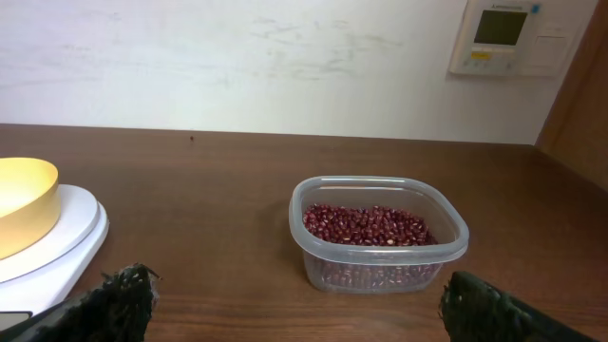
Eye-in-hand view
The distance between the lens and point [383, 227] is 31.7 cm.
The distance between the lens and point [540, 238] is 39.1 cm.
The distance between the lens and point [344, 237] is 30.1 cm.
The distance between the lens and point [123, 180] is 44.2 cm.
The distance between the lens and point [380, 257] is 24.7 cm.
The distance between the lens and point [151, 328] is 25.4 cm.
